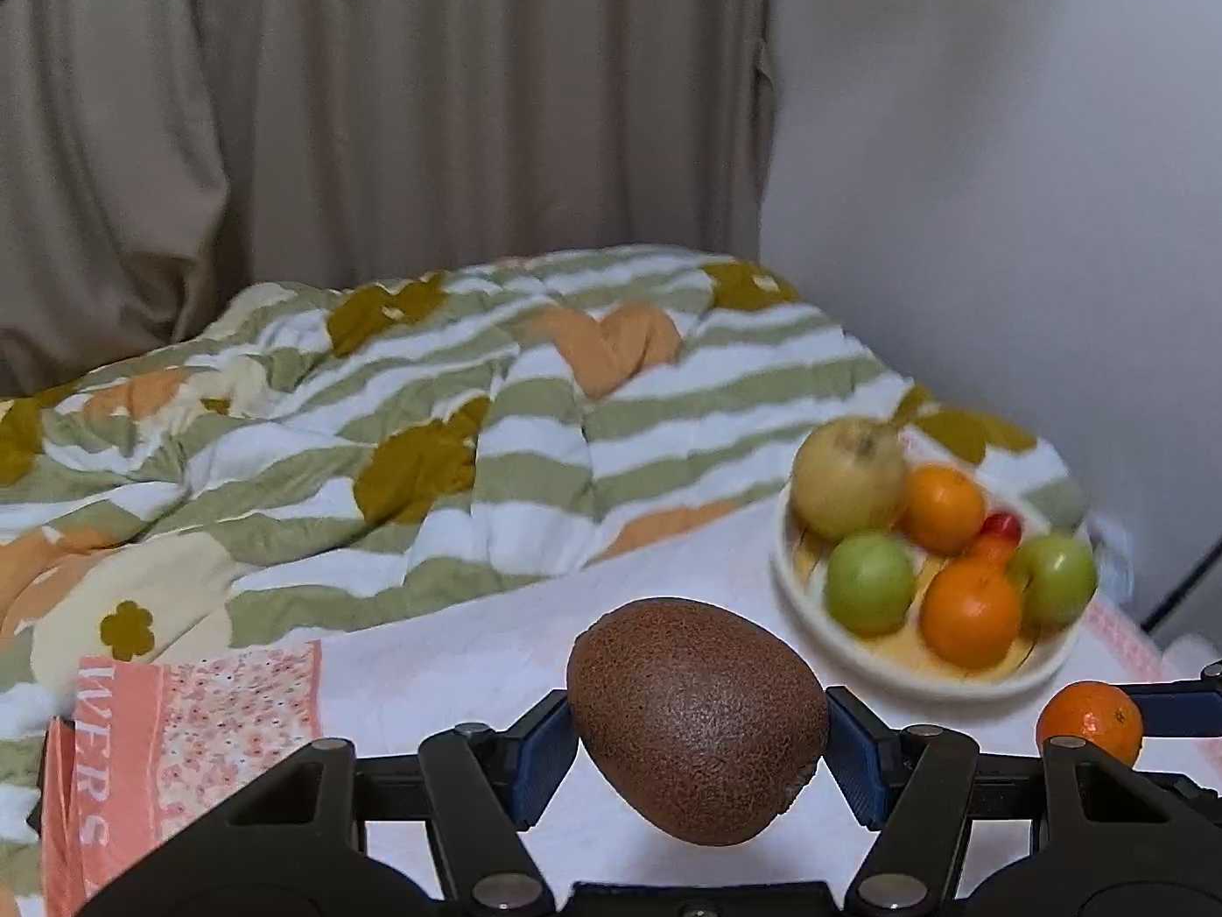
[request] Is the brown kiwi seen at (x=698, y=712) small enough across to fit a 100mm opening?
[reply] yes
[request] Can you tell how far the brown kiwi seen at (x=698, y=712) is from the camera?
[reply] The distance from the camera to the brown kiwi seen at (x=698, y=712) is 129mm.
